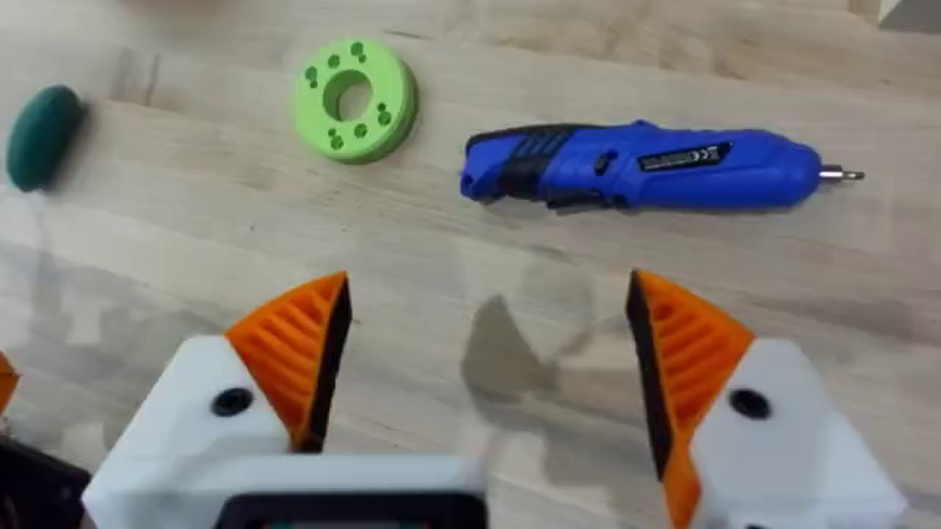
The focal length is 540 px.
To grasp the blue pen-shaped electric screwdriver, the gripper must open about forty-six millimetres.
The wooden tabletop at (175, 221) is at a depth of four hundred twenty-five millimetres.
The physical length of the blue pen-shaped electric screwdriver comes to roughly two hundred seventeen millimetres.
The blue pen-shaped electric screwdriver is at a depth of three hundred three millimetres.
